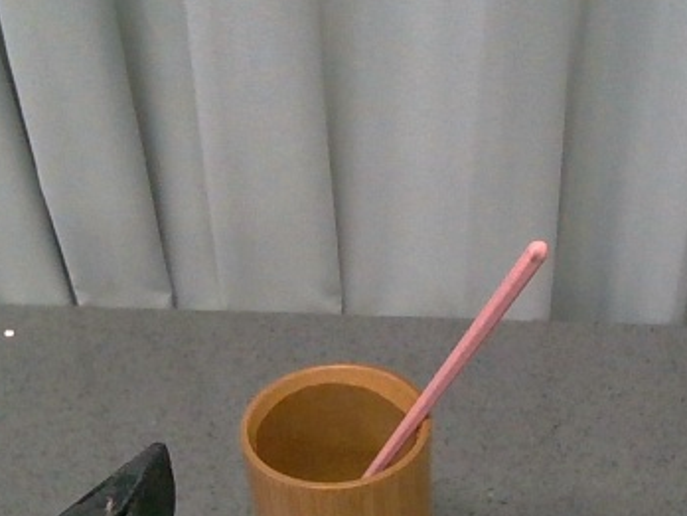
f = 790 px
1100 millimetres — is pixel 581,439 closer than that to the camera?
Yes
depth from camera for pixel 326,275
630 millimetres
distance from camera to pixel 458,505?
454 millimetres
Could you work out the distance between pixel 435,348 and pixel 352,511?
291 millimetres
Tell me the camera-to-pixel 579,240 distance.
618 millimetres
